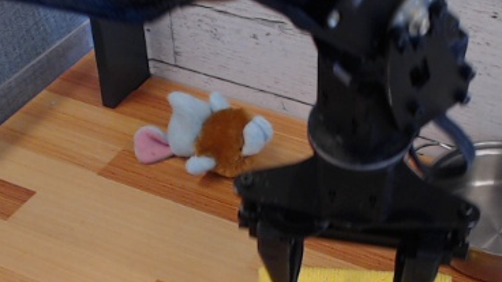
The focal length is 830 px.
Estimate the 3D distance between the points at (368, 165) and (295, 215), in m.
0.07
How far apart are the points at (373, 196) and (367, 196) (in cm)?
0.2
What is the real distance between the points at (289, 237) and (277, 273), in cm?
3.0
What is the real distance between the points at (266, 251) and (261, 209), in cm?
1.9
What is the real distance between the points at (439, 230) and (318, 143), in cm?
7.6
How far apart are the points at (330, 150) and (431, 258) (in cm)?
7.6
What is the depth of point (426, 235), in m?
0.35
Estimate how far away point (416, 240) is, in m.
0.35
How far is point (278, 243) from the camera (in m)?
0.36
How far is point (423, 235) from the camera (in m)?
0.35
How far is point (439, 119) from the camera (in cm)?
29.5
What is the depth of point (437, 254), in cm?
34.7
